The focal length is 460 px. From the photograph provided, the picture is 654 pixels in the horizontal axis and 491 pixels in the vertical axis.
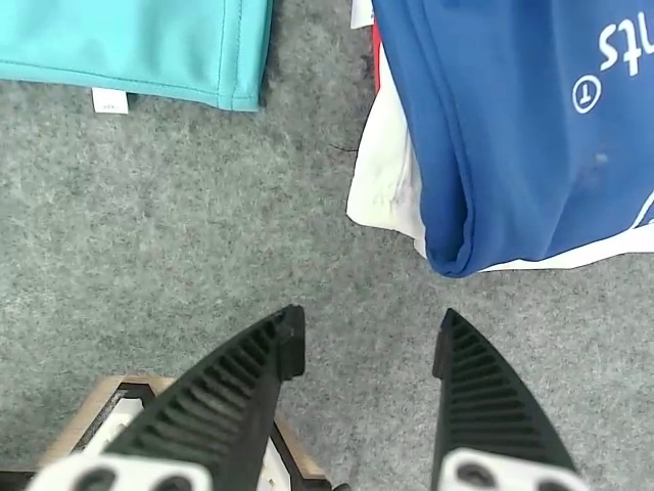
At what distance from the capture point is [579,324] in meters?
0.26

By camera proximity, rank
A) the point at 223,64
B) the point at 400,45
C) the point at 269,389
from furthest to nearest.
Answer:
the point at 223,64 → the point at 400,45 → the point at 269,389

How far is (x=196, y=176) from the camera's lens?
0.702 feet

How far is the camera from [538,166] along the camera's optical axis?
0.15m

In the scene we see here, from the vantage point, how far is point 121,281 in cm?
21.9

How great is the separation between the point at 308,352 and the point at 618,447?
0.655ft

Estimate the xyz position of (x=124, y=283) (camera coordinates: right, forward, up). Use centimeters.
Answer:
(-10.1, 21.9, -1.8)

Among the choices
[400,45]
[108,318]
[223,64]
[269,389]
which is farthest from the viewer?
[108,318]

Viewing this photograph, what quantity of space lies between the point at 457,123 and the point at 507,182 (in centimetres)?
2.6

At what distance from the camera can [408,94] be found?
13.7cm

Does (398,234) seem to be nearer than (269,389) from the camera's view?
No

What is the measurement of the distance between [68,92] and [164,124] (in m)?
0.04

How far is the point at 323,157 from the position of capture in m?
0.22

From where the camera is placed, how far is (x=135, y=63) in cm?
18.5

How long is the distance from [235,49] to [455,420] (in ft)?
0.55

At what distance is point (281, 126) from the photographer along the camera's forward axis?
0.21 meters

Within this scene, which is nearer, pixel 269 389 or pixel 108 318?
pixel 269 389

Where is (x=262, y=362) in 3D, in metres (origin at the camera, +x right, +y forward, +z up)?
(-0.018, 0.108, -0.027)

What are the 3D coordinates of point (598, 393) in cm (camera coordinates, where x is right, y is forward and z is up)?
(15.2, 26.8, -8.5)

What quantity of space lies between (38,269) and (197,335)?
0.08m

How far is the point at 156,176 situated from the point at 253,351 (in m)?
0.13

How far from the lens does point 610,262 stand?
253 mm
